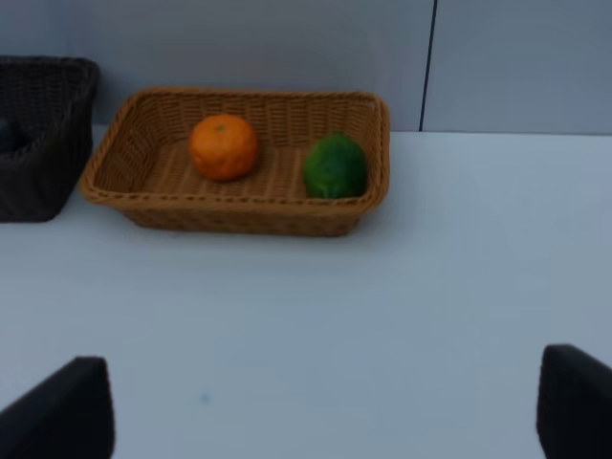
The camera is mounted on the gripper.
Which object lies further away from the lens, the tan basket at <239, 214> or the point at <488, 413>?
It's the tan basket at <239, 214>.

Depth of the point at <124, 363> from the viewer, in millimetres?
Roughly 477 millimetres.

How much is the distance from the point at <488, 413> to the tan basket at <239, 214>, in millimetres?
It comes to 271 millimetres.

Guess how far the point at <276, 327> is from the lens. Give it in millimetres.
About 497 millimetres.

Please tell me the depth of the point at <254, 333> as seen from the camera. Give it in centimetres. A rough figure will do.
I'd say 49 centimetres.

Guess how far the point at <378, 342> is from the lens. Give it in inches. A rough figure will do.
Maybe 19 inches.

